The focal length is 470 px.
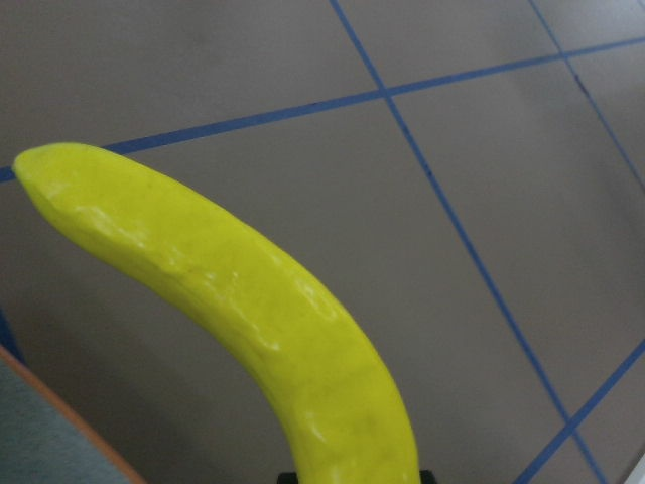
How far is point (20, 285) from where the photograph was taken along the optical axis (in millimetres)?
297

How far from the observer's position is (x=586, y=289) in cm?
55.3

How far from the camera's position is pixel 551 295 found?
52.2 cm

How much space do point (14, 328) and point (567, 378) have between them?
500mm

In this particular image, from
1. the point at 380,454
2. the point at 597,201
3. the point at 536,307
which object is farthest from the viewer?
the point at 597,201

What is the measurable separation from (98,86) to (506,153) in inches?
17.71

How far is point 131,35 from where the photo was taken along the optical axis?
1.281 feet

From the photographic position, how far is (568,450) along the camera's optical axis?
461 mm

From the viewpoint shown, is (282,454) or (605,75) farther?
(605,75)

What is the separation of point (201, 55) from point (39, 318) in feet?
0.837

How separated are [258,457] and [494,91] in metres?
0.515

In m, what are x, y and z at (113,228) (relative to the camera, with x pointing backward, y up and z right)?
(-0.153, 0.005, -0.068)

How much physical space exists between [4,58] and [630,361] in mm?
685

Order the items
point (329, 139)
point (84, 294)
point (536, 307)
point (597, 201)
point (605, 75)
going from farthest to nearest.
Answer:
point (605, 75)
point (597, 201)
point (536, 307)
point (329, 139)
point (84, 294)

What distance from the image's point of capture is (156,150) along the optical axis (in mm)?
368

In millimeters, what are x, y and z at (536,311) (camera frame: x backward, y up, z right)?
(-503, -72, 230)

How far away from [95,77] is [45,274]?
0.530ft

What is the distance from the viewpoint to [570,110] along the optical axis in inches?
26.49

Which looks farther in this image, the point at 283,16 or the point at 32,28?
the point at 283,16

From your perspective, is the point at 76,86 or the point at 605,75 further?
the point at 605,75

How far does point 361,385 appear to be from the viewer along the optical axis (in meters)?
0.147

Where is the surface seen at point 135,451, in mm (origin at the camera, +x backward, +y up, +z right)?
(-296, -131, -118)

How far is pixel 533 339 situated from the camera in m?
0.486
